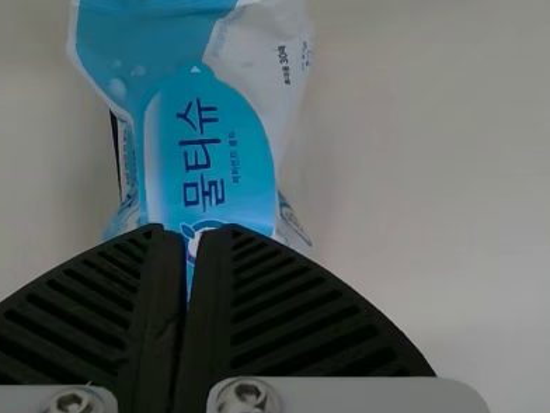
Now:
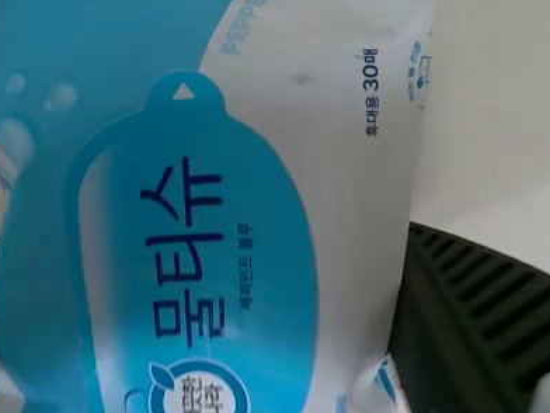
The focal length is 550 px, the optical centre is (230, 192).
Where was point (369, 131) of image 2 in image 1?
[286, 82]
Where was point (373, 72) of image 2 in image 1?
[284, 55]
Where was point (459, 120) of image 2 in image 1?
[346, 93]
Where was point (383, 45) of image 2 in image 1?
[288, 43]
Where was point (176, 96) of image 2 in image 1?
[191, 70]
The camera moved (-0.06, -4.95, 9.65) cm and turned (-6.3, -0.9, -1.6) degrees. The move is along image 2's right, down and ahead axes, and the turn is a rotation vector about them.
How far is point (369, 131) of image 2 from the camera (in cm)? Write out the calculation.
Match in image 1: (286, 82)
Lens distortion: small
Corrected for the turn = (286, 82) rotated by (6.3, 0.9, 1.6) degrees = (300, 19)
Shift in y = 19 - 131 = -112 px
Pixels from centre = 19 - 192 = -173 px
Depth = (focal length * move down - pixels from centre * move ahead) / shift = (550 * (-4.95) - (-173) * 9.65) / (-112) = (-2722.5 - (-1669.45)) / (-112) = -1053.05 / (-112) = 9.4 cm
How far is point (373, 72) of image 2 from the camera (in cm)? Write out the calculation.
Match in image 1: (284, 55)
Lens distortion: small
Corrected for the turn = (284, 55) rotated by (6.3, 0.9, 1.6) degrees = (300, -10)
Shift in y = -10 - 72 = -82 px
Pixels from centre = -10 - 192 = -202 px
Depth = (focal length * move down - pixels from centre * move ahead) / shift = (550 * (-4.95) - (-202) * 9.65) / (-82) = (-2722.5 - (-1949.3)) / (-82) = -773.2 / (-82) = 9.4 cm
